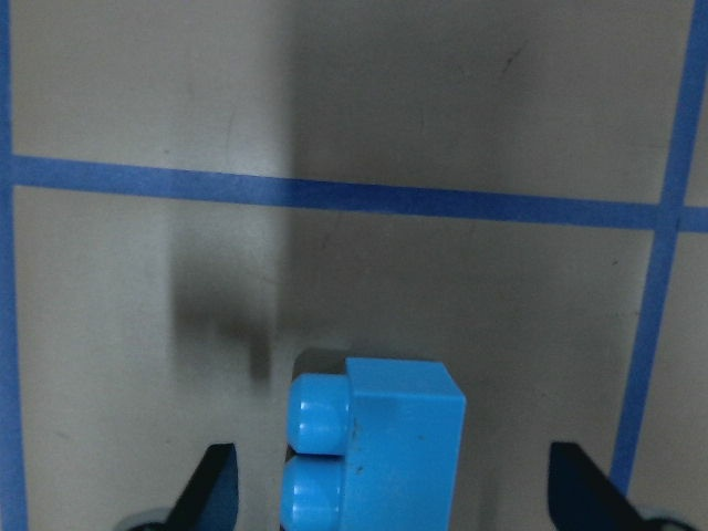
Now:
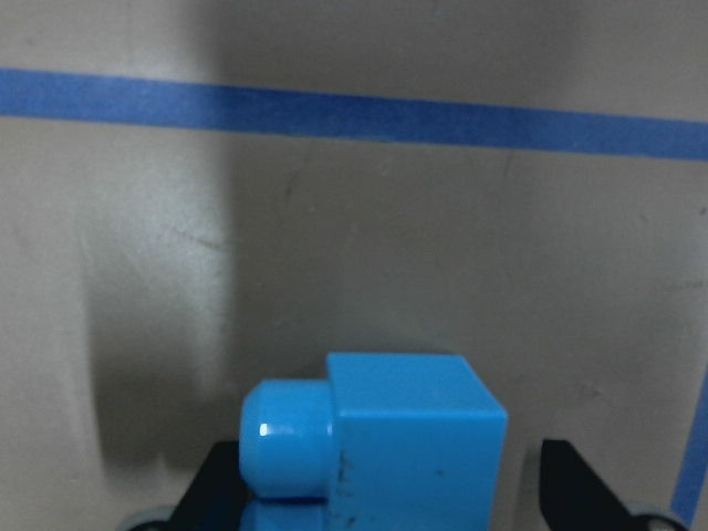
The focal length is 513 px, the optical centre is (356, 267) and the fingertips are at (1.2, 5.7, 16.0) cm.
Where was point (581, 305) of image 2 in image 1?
[529, 328]
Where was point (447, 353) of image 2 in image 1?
[432, 360]
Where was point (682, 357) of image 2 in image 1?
[606, 369]
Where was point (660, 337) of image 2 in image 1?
[589, 353]
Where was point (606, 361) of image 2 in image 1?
[549, 369]
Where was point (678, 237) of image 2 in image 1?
[598, 281]
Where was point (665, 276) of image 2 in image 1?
[590, 308]
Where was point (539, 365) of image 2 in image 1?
[499, 371]
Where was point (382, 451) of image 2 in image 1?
[381, 420]
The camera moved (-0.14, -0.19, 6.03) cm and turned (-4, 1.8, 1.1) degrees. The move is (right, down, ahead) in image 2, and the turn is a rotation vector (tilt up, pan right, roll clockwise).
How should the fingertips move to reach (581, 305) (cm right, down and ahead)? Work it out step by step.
Same point in image 1: (529, 328)
Lens distortion: small
Without the rotation = (529, 328) rotated by (4, -1.8, -1.1) degrees = (511, 288)
Shift in x = 511 - 581 = -70 px
Pixels from centre = 511 - 356 = 155 px
Depth = (focal length × move right - pixels from centre × move ahead) / shift = (513 × (-0.14) - 155 × 6.03) / (-70) = (-71.82 - 934.65) / (-70) = -1006.47 / (-70) = 14.4 cm
Right of the camera = (x - centre x) × depth / focal length = (581 - 356) × 14.4 / 513 = 6.3 cm
Down from the camera = (y - centre y) × depth / focal length = (305 - 267) × 14.4 / 513 = 1.1 cm
Offset = (right, down, depth) - fingertips = (6.3, 1.1, 14.4) - (1.2, 5.7, 16.0) = (5.1, -4.6, -1.6) cm
If I closed now, would that point be between the fingertips? no
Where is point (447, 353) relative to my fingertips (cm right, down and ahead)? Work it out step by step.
Same point in image 1: (432, 360)
Lens distortion: small
Without the rotation = (432, 360) rotated by (4, -1.8, -1.1) degrees = (416, 322)
Shift in x = 416 - 447 = -31 px
Pixels from centre = 416 - 356 = 60 px
Depth = (focal length × move right - pixels from centre × move ahead) / shift = (513 × (-0.14) - 60 × 6.03) / (-31) = (-71.82 - 361.8) / (-31) = -433.62 / (-31) = 14.0 cm
Right of the camera = (x - centre x) × depth / focal length = (447 - 356) × 14.0 / 513 = 2.5 cm
Down from the camera = (y - centre y) × depth / focal length = (353 - 267) × 14.0 / 513 = 2.3 cm
Offset = (right, down, depth) - fingertips = (2.5, 2.3, 14.0) - (1.2, 5.7, 16.0) = (1.3, -3.4, -2.0) cm
If I closed now, would that point be between the fingertips? no
